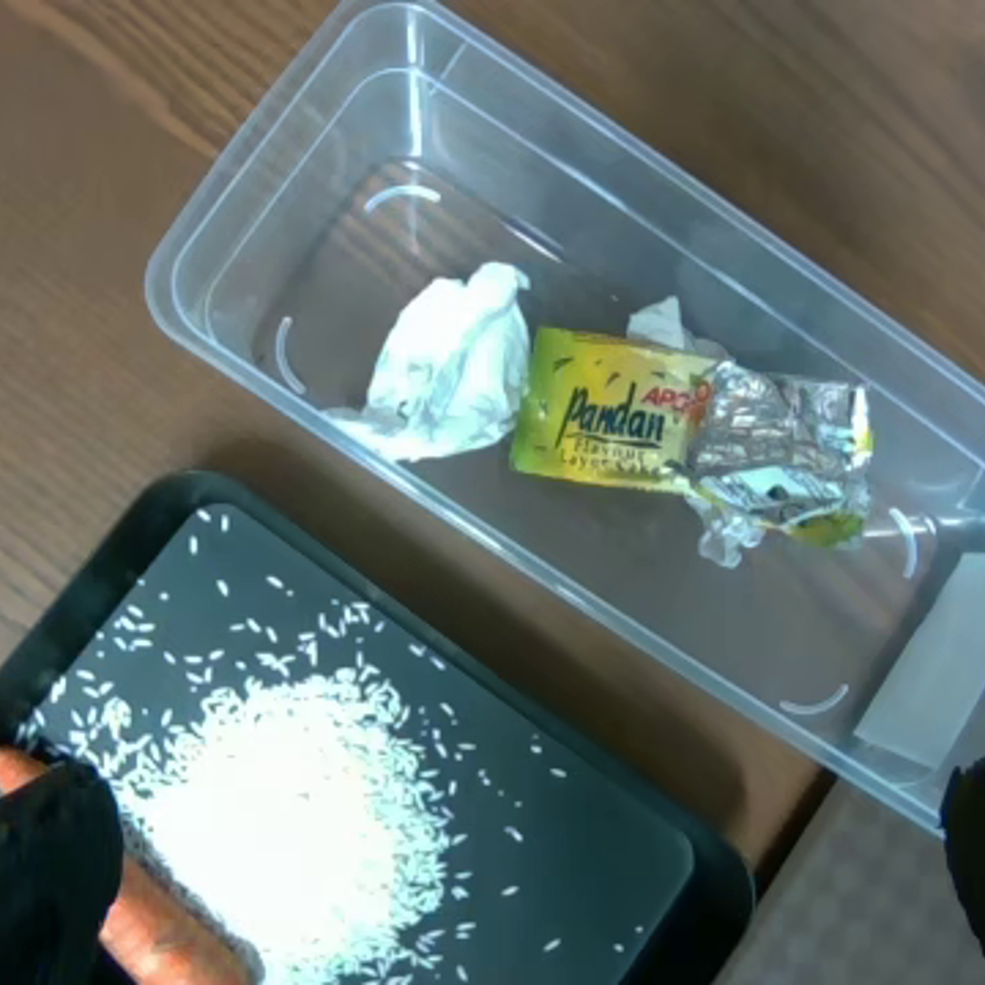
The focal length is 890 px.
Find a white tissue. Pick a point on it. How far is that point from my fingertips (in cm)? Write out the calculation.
Where the fingertips would meet: at (517, 808), depth ~ 9.5 cm
White tissue: at (450, 368), depth ~ 32.6 cm
Ahead = object depth - fingertip depth = 32.6 - 9.5 = 23.1 cm
Right of the fingertips ~ -2.7 cm
Down from the fingertips ~ -8.0 cm
Straight-line distance = sqrt(ahead**2 + right**2 + down**2) = sqrt(23.1**2 + (-2.7)**2 + (-8.0)**2) = 24.6 cm
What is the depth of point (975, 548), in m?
0.37
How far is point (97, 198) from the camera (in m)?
0.35
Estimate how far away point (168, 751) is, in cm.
33.6
